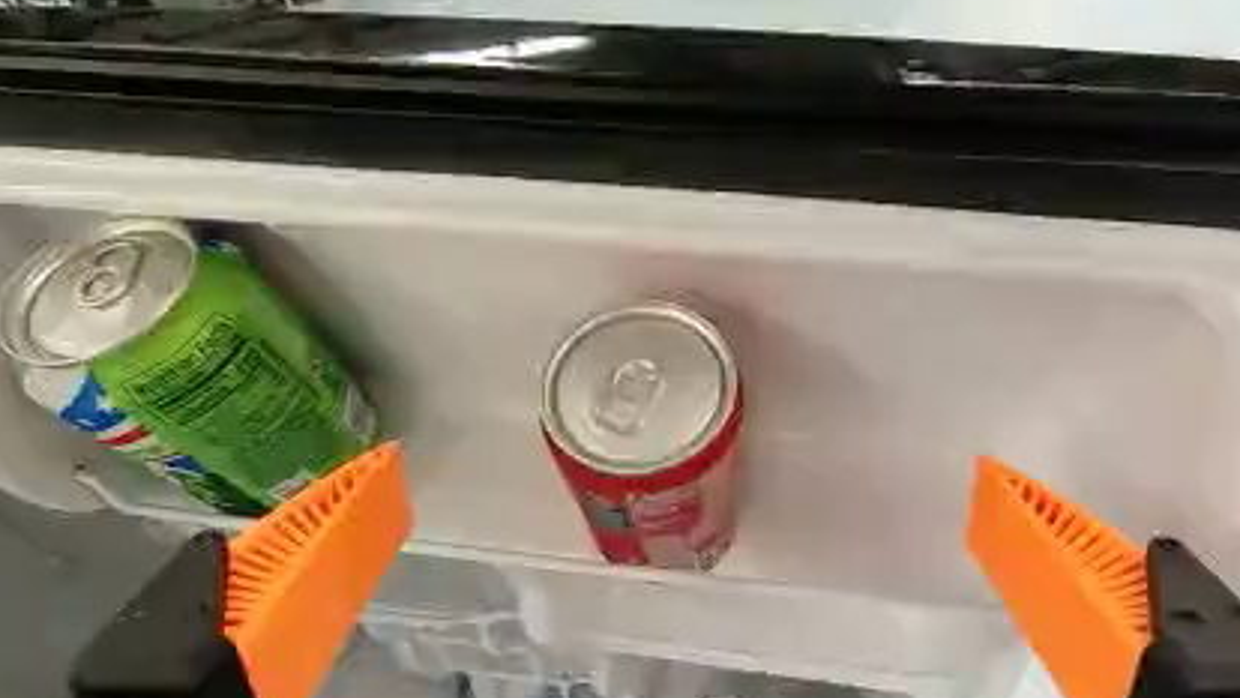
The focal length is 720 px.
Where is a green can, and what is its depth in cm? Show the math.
Position in the image: (172, 319)
Opposite edges: (152, 430), (249, 264)
Size in pixels = √((249 − 152)² + (430 − 264)²) = 192 px
Real size ≈ 5.7 cm
Depth = focal length × real size ÷ size in pixels = 720 × 5.7 ÷ 192 = 21.4 cm
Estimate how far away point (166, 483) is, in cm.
27.4
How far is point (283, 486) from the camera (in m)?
0.260
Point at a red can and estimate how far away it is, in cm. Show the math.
Position in the image: (645, 378)
Opposite edges: (546, 435), (738, 435)
Size in pixels = 738 − 546 = 192 px
Real size ≈ 5.5 cm
Depth = focal length × real size ÷ size in pixels = 720 × 5.5 ÷ 192 = 20.6 cm
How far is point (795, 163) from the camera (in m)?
0.177
